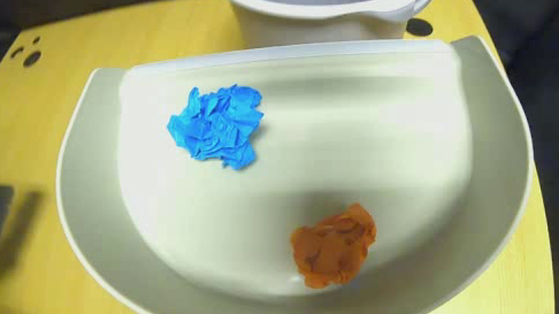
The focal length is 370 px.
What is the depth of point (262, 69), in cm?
17.2
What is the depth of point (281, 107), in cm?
17.6
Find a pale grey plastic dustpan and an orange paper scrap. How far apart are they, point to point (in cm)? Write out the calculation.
Pale grey plastic dustpan: pixel (391, 131), depth ≈ 16.6 cm
Orange paper scrap: pixel (329, 246), depth ≈ 14.5 cm
Gap across the image ≈ 6.3 cm
Depth gap = 16.6 - 14.5 = 2.1 cm
Straight-line distance = √(gap across the image² + depth gap²) = √(6.3² + 2.1²) = 6.6 cm
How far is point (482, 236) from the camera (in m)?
0.119
